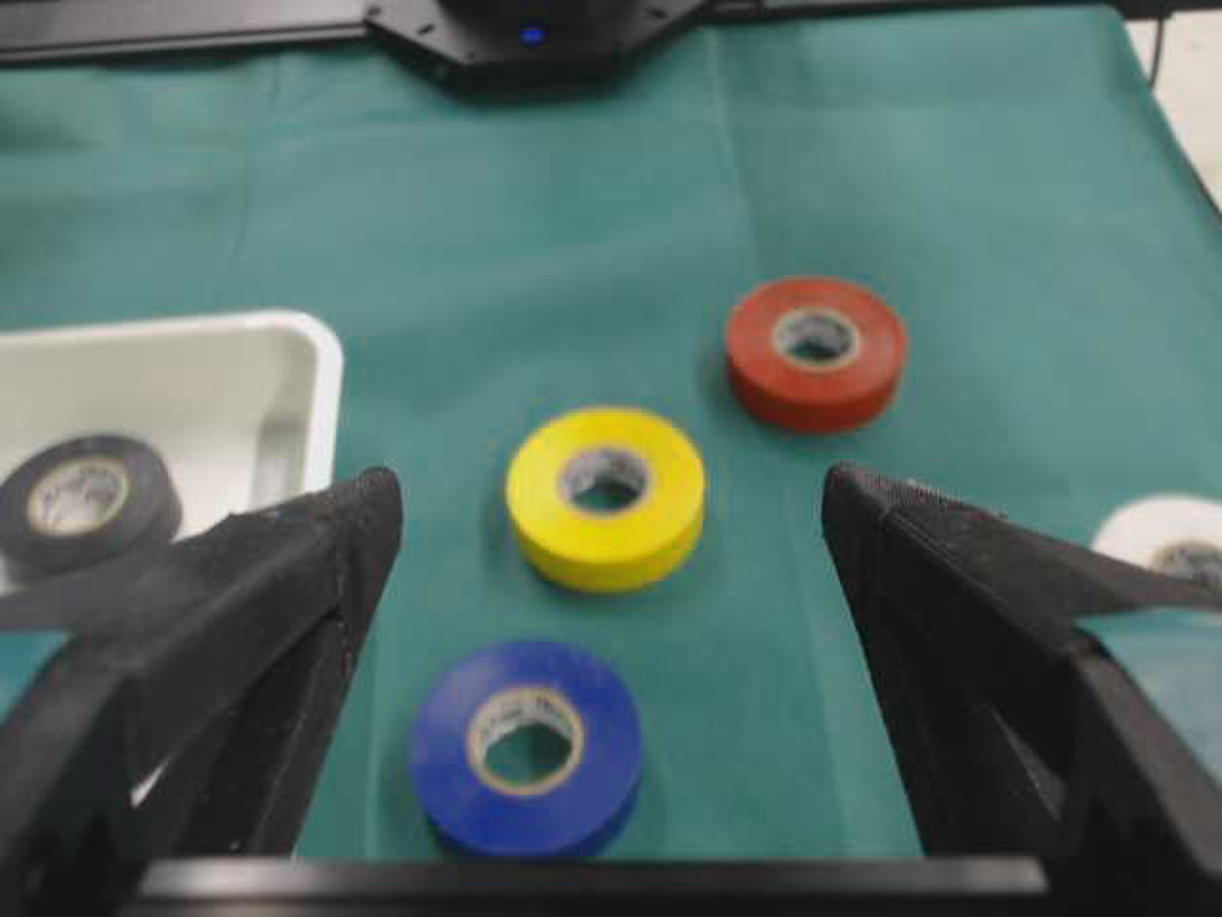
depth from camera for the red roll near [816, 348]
0.526 metres
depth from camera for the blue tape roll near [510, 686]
0.402 metres
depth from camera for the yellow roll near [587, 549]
0.438 metres
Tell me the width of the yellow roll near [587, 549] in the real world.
0.073 metres
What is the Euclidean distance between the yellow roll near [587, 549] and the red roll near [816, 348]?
0.154 metres
